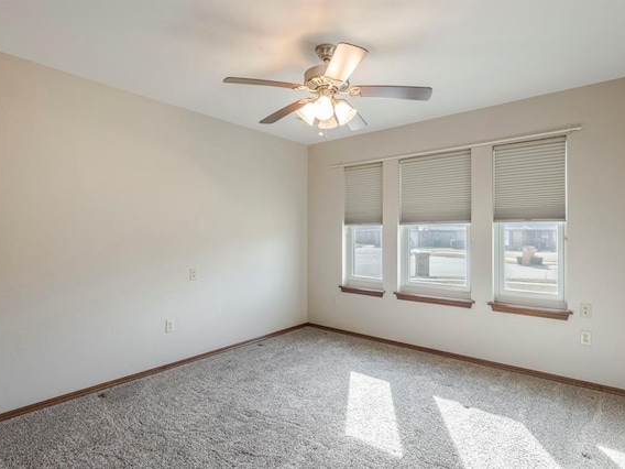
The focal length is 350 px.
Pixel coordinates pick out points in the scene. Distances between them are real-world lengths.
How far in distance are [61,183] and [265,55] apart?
72.3 inches

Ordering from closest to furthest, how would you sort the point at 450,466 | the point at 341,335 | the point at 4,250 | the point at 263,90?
the point at 450,466
the point at 4,250
the point at 263,90
the point at 341,335

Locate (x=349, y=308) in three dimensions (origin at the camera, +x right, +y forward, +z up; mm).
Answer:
(469, 4438, -941)

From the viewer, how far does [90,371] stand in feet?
9.41

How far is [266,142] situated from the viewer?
14.2 ft

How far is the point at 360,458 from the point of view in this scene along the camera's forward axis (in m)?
2.01

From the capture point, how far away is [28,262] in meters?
2.57

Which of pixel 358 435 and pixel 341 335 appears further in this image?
pixel 341 335

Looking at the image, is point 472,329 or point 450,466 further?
point 472,329

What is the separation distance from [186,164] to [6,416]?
2.38 meters

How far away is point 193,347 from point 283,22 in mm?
3007

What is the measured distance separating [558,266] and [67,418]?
406 cm

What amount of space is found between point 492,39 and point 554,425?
2.57 m

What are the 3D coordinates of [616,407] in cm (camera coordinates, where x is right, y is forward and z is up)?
(223, 254, -127)

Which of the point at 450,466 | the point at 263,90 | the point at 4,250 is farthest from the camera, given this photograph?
the point at 263,90

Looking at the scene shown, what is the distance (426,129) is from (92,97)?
3147 millimetres

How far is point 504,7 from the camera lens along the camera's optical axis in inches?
75.2

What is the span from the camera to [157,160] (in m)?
3.31

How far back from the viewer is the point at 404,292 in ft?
13.1

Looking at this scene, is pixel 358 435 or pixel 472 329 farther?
pixel 472 329

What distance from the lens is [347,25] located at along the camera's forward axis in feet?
6.76

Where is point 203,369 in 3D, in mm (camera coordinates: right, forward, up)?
(-1024, 3314, -1265)

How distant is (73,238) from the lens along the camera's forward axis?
279cm
